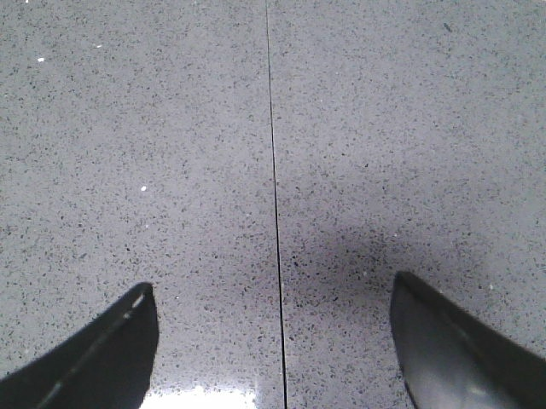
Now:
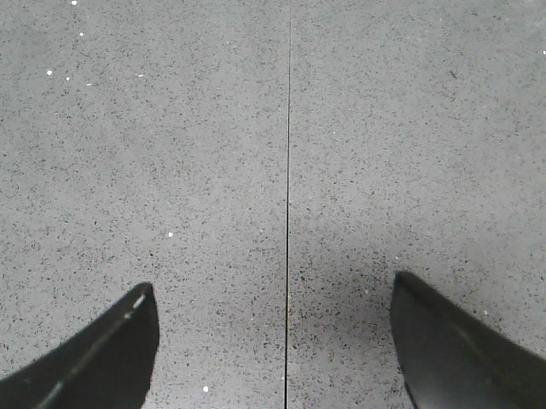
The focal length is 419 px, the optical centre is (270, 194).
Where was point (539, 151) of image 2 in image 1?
[542, 108]
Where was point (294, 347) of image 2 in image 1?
[291, 338]
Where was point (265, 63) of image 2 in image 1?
[240, 24]
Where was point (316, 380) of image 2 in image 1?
[316, 372]
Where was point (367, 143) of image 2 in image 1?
[357, 110]
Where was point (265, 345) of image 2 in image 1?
[260, 339]
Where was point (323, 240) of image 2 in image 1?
[316, 221]
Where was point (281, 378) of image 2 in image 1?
[279, 373]
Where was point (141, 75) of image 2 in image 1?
[99, 45]
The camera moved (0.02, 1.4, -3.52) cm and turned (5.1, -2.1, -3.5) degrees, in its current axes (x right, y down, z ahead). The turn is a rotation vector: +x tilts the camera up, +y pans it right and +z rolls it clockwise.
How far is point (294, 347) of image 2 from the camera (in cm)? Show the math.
Match in image 1: (291, 338)
Lens distortion: small
Without the rotation = (291, 338) rotated by (-5.1, 2.1, 3.5) degrees = (297, 383)
Shift in y = 383 - 347 = 36 px
Pixels from centre = 383 - 194 = 189 px
Depth = (focal length * move down - pixels from centre * move ahead) / shift = (419 * 1.4 - 189 * (-3.52)) / 36 = (586.6 - (-665.28)) / 36 = 1251.88 / 36 = 34.8 cm
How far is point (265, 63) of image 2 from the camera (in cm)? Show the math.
Match in image 1: (240, 24)
Lens distortion: small
Without the rotation = (240, 24) rotated by (-5.1, 2.1, 3.5) degrees = (265, 65)
Shift in y = 65 - 63 = 2 px, too small to triangulate
Depth by eye ≈ 44.4 cm
